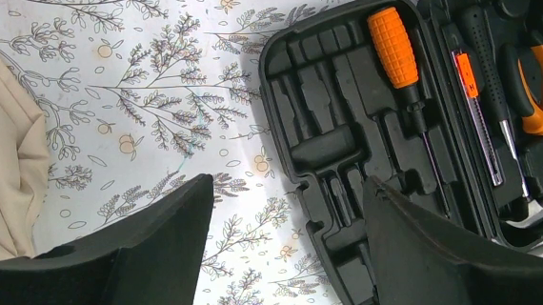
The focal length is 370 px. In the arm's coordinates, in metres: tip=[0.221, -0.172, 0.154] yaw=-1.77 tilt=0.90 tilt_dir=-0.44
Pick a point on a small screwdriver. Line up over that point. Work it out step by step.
Small screwdriver: at (390, 35)
Going straight down, the gripper lands at: (235, 158)
Offset right in the image: about 0.113 m
Offset up in the image: about 0.095 m
Image right, in the arm's axes = (cos(yaw), sin(yaw)) = (cos(-1.77), sin(-1.77)) = (-0.198, -0.980)
Image up, in the arm's axes = (-sin(yaw), cos(yaw)) = (0.980, -0.198)
Move = offset right * image right + offset up * image up = 0.113 * (-0.198, -0.980) + 0.095 * (0.980, -0.198) = (0.071, -0.130) m
Target = tip + move = (0.221, -0.172) + (0.071, -0.130) = (0.292, -0.302) m
Distance to move = sqrt(0.071^2 + (-0.130)^2) = 0.148 m
Lined up to begin with (within 0.02 m)? 0.148 >= 0.02, so no
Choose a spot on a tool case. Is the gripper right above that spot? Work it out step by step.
Tool case: at (338, 119)
Going straight down, the gripper lands at: (235, 158)
Offset right in the image: about 0.078 m
Offset up in the image: about 0.031 m
Image right, in the arm's axes = (cos(yaw), sin(yaw)) = (cos(-1.77), sin(-1.77)) = (-0.198, -0.980)
Image up, in the arm's axes = (-sin(yaw), cos(yaw)) = (0.980, -0.198)
Move = offset right * image right + offset up * image up = 0.078 * (-0.198, -0.980) + 0.031 * (0.980, -0.198) = (0.015, -0.083) m
Target = tip + move = (0.221, -0.172) + (0.015, -0.083) = (0.236, -0.255) m
Distance to move = sqrt(0.015^2 + (-0.083)^2) = 0.084 m
Lined up (within 0.02 m)? 0.084 >= 0.02, so no
